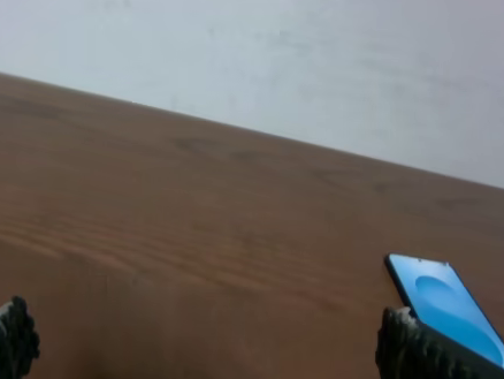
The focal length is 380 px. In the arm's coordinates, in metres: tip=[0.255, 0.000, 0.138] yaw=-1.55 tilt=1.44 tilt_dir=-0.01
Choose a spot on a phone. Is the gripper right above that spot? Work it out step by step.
Phone: at (434, 293)
Spot straight below the gripper: below the picture
Gap right in the picture ≈ 0.250 m
Gap up in the picture ≈ 0.185 m
Picture right, in the arm's axes = (cos(yaw), sin(yaw)) = (cos(-1.55), sin(-1.55)) = (0.021, -1.000)
Picture up, in the arm's axes = (-sin(yaw), cos(yaw)) = (1.000, 0.021)
Move = gap right * picture right + gap up * picture up = 0.250 * (0.021, -1.000) + 0.185 * (1.000, 0.021) = (0.190, -0.246) m
New position = tip + move = (0.255, 0.000) + (0.190, -0.246) = (0.445, -0.246) m
Distance to move = sqrt(0.190^2 + (-0.246)^2) = 0.311 m
Lined up (within 0.02 m)? 0.311 >= 0.02, so no
